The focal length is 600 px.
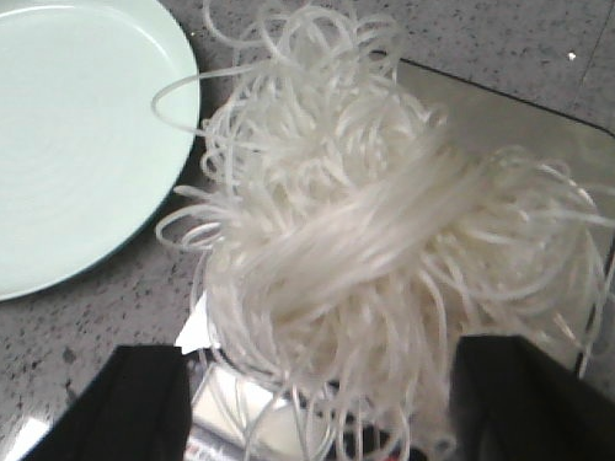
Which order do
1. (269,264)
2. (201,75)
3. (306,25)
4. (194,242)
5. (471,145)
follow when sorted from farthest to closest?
(201,75), (194,242), (471,145), (306,25), (269,264)

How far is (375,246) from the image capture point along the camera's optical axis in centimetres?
16.9

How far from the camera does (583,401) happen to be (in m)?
0.084

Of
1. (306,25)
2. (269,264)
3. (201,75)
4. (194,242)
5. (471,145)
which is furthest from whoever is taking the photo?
(201,75)

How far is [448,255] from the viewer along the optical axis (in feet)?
0.597

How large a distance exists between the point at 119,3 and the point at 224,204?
17.9 centimetres

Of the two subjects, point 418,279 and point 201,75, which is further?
point 201,75

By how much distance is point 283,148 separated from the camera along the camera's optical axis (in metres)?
0.194

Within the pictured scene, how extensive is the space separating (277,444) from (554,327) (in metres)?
0.112

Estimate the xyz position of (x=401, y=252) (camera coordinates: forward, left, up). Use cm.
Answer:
(17.0, -2.6, -0.6)

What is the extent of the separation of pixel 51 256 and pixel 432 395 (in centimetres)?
18.2

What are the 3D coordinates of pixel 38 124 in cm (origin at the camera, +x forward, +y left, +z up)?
(30.9, 13.6, 5.4)

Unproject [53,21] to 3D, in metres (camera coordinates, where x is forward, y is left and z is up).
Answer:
(0.330, 0.138, 0.114)

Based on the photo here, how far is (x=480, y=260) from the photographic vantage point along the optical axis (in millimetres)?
195

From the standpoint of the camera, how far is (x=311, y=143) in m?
0.190

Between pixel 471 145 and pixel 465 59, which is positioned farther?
pixel 465 59

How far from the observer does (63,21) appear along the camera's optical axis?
32.9 cm

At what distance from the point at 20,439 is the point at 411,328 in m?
0.178

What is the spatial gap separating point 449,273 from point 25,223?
0.204 metres

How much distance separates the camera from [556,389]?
0.087 metres

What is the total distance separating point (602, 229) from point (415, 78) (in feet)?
0.324

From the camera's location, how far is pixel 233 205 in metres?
0.199

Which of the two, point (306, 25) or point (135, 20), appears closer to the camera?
point (306, 25)
